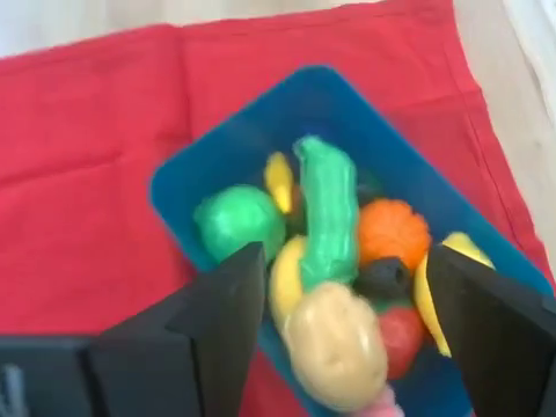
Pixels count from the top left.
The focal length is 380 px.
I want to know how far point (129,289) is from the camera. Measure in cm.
24.1 centimetres
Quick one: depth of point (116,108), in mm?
280 millimetres
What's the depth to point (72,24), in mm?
307 millimetres
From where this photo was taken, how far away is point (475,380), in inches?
3.1 inches
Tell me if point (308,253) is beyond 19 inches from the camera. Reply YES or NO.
NO
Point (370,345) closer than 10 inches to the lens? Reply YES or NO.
YES
